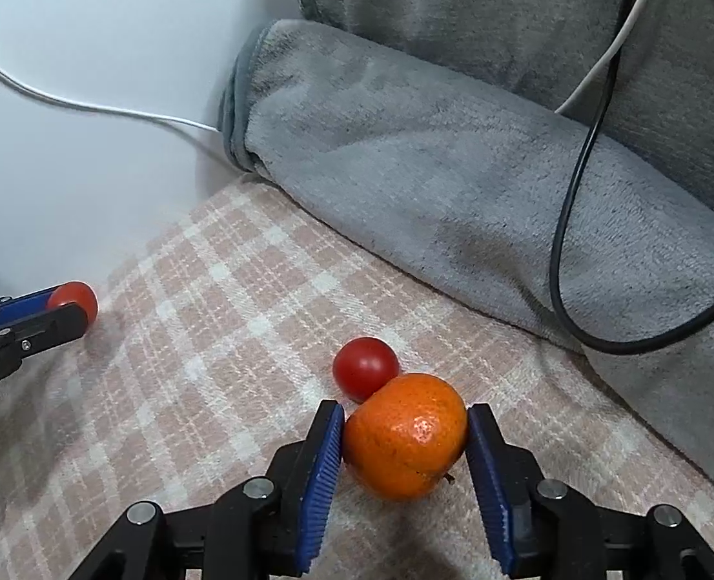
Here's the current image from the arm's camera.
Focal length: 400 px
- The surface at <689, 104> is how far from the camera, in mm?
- 88mm
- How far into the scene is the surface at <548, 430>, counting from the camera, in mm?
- 130mm
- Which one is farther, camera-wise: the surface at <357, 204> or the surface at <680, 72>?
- The surface at <357, 204>
